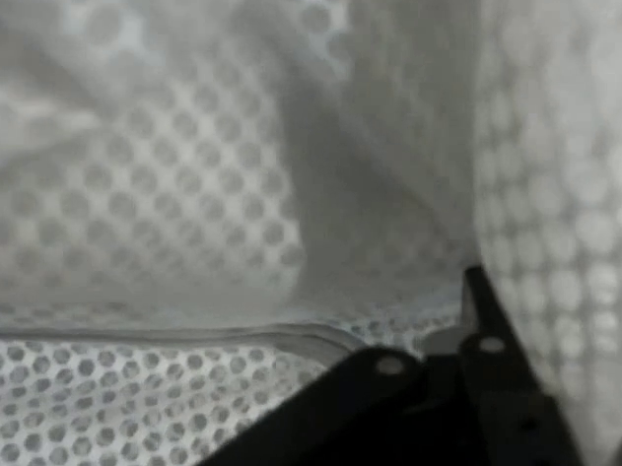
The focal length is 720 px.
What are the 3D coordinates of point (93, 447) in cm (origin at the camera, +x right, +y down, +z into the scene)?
(-5.6, 5.6, 19.7)

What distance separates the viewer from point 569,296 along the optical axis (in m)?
0.111

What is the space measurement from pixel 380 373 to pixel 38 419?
0.119 meters

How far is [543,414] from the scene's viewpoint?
9.7 cm

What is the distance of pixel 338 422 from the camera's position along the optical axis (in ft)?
0.349

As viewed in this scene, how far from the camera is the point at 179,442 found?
195 millimetres

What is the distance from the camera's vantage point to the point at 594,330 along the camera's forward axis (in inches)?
4.30

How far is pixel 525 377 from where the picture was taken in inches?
4.57

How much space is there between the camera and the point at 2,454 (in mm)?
198

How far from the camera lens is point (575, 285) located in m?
0.110

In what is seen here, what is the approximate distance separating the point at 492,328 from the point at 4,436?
0.443 ft

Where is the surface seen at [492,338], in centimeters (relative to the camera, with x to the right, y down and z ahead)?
(3.3, 1.9, 13.0)

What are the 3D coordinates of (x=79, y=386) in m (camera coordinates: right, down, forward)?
(-0.060, 0.041, 0.201)

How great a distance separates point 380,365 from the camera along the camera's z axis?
0.120 m
